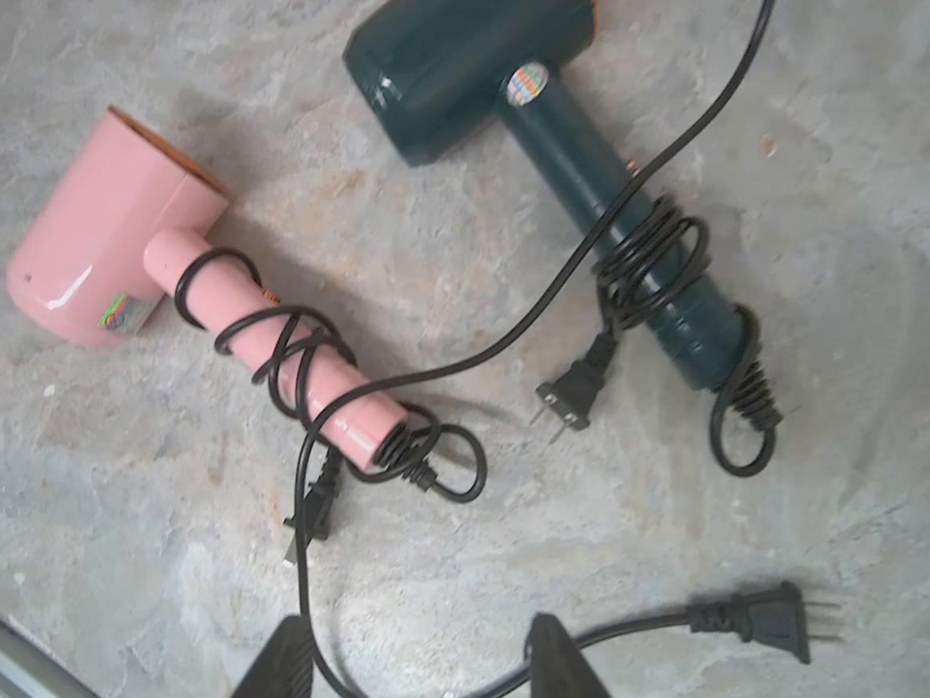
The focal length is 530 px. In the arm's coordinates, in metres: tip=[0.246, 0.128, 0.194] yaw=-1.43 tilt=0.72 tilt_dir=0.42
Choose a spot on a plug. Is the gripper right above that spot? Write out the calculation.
Plug: pixel (569, 396)
Where the gripper would land: (506, 525)
Offset right in the image ~ 0.034 m
Offset up in the image ~ 0.058 m
Image right, in the arm's axes = (cos(yaw), sin(yaw)) = (cos(-1.43), sin(-1.43)) = (0.140, -0.990)
Image up, in the arm's axes = (-sin(yaw), cos(yaw)) = (0.990, 0.140)
Move = offset right * image right + offset up * image up = 0.034 * (0.140, -0.990) + 0.058 * (0.990, 0.140) = (0.062, -0.026) m
New position = tip + move = (0.246, 0.128) + (0.062, -0.026) = (0.308, 0.102) m
Distance to move = sqrt(0.062**2 + (-0.026)**2) = 0.067 m
Lined up (within 0.02 m)? 0.067 >= 0.02, so no
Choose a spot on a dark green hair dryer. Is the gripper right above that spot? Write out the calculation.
Dark green hair dryer: pixel (464, 50)
Where the gripper would land: (506, 525)
Offset right in the image ~ -0.007 m
Offset up in the image ~ 0.205 m
Image right, in the arm's axes = (cos(yaw), sin(yaw)) = (cos(-1.43), sin(-1.43)) = (0.140, -0.990)
Image up, in the arm's axes = (-sin(yaw), cos(yaw)) = (0.990, 0.140)
Move = offset right * image right + offset up * image up = -0.007 * (0.140, -0.990) + 0.205 * (0.990, 0.140) = (0.202, 0.036) m
New position = tip + move = (0.246, 0.128) + (0.202, 0.036) = (0.448, 0.164) m
Distance to move = sqrt(0.202**2 + 0.036**2) = 0.205 m
Lined up (within 0.02 m)? 0.205 >= 0.02, so no
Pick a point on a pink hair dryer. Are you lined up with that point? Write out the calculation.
Pink hair dryer: pixel (115, 244)
Where the gripper would land: (506, 525)
Offset right in the image ~ -0.197 m
Offset up in the image ~ 0.134 m
Image right, in the arm's axes = (cos(yaw), sin(yaw)) = (cos(-1.43), sin(-1.43)) = (0.140, -0.990)
Image up, in the arm's axes = (-sin(yaw), cos(yaw)) = (0.990, 0.140)
Move = offset right * image right + offset up * image up = -0.197 * (0.140, -0.990) + 0.134 * (0.990, 0.140) = (0.105, 0.214) m
New position = tip + move = (0.246, 0.128) + (0.105, 0.214) = (0.351, 0.342) m
Distance to move = sqrt(0.105**2 + 0.214**2) = 0.238 m
Lined up (within 0.02 m)? 0.238 >= 0.02, so no
